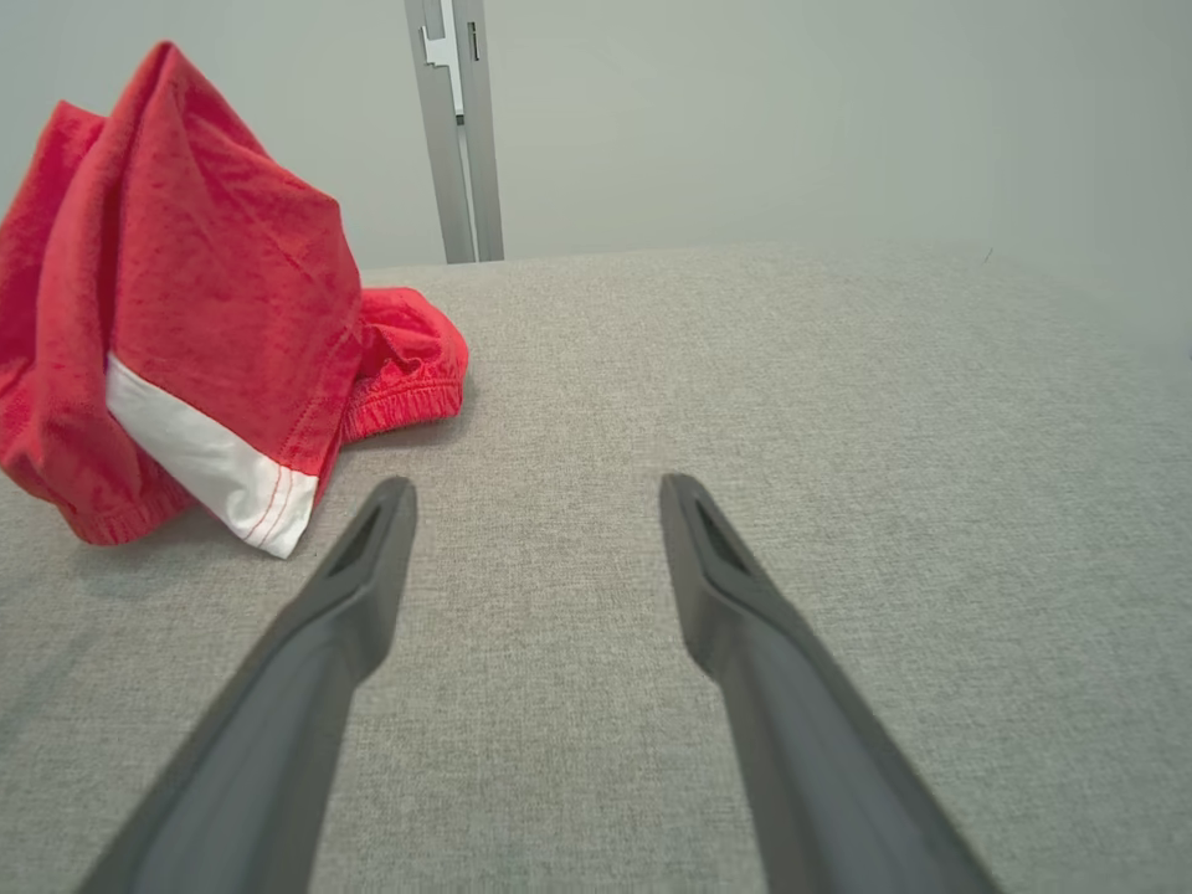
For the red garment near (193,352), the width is 14.7 cm.
